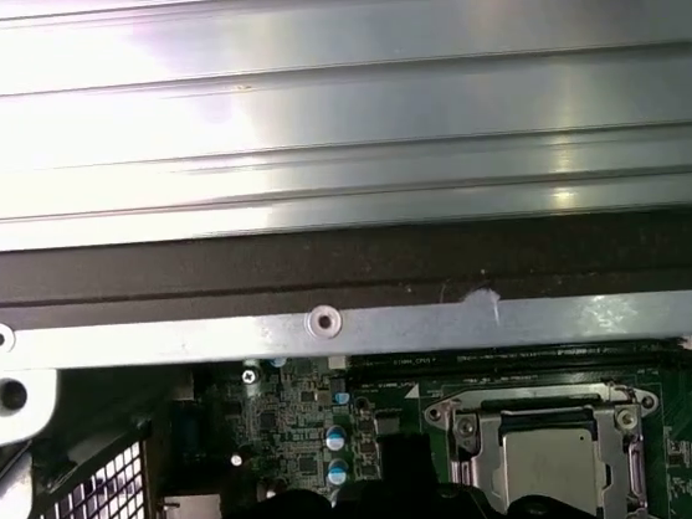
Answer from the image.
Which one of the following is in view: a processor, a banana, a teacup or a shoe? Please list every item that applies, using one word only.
Processor

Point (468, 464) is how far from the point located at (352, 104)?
17.8 centimetres

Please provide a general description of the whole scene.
A broad, ridged metal surface fills the upper part of the photo, with a dark strip and a narrower metal bar below it. Beneath the bar, a circuit board with small electronic components and a processor in a metal socket frame is visible. Dark shapes at the bottom edge partly block the view of the board.

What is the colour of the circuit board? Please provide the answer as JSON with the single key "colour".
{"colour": "green"}

